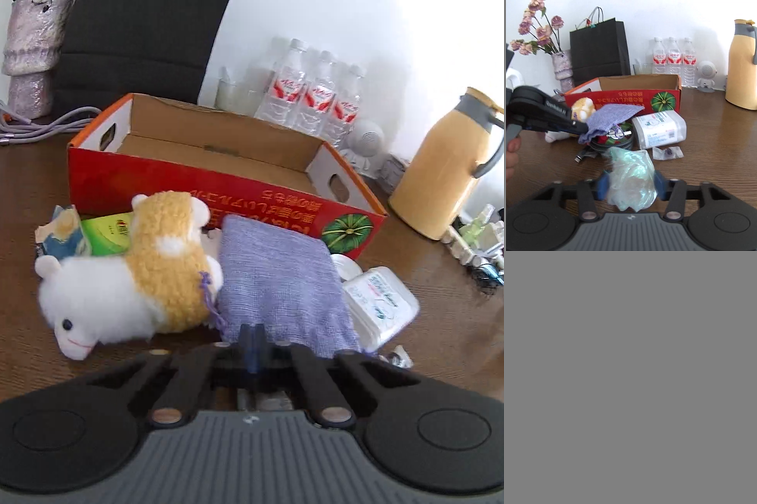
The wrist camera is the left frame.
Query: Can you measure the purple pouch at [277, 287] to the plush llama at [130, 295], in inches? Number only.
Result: 3.7
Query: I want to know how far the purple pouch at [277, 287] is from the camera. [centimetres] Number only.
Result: 18.9
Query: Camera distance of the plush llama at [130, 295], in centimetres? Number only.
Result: 14.9
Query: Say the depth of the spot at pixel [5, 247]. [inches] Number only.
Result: 7.3
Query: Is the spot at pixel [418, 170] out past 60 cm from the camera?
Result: No
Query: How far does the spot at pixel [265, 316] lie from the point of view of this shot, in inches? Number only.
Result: 6.6
